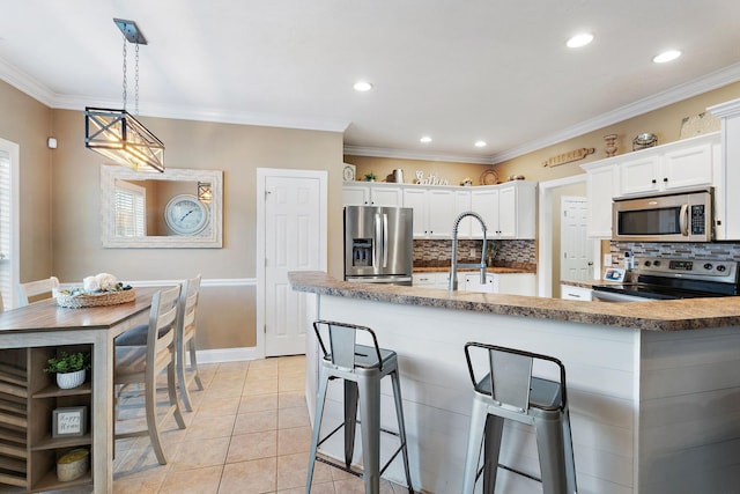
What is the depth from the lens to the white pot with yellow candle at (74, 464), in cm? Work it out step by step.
Edges: (73, 449), (73, 480)
Physical span across the line of sight ≈ 15.7 cm
Span in pixels = 480 − 449 = 31 px
Focal length ≈ 340 px
Depth = focal length × physical span ÷ span in pixels = 340 × 15.7 ÷ 31 = 172.2 cm
